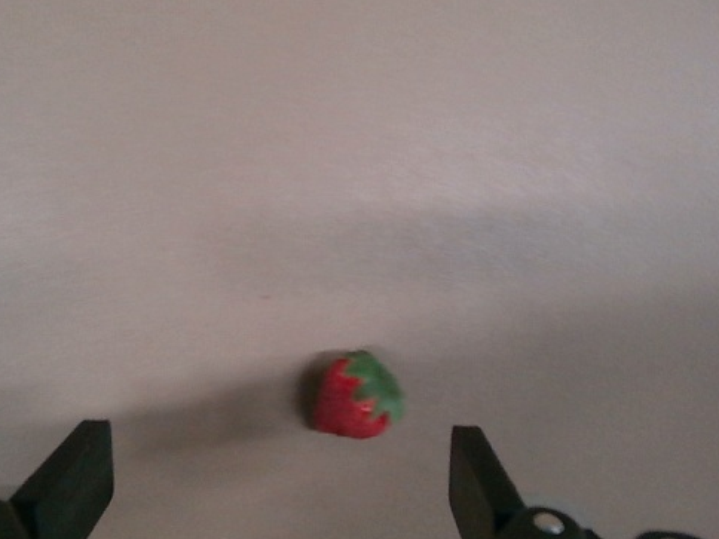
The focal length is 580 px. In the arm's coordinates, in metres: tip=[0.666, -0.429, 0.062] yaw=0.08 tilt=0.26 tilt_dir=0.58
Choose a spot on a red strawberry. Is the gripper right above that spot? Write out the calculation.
Red strawberry: at (361, 397)
Going straight down, the gripper lands at: (255, 405)
Offset right in the picture ~ 0.036 m
Offset up in the picture ~ 0.006 m
Picture right, in the arm's axes = (cos(yaw), sin(yaw)) = (cos(0.08), sin(0.08)) = (0.997, 0.080)
Picture up, in the arm's axes = (-sin(yaw), cos(yaw)) = (-0.080, 0.997)
Move = offset right * picture right + offset up * picture up = 0.036 * (0.997, 0.080) + 0.006 * (-0.080, 0.997) = (0.035, 0.009) m
New position = tip + move = (0.666, -0.429) + (0.035, 0.009) = (0.701, -0.420) m
Distance to move = sqrt(0.035**2 + 0.009**2) = 0.036 m
Lined up (within 0.02 m)? 0.036 >= 0.02, so no
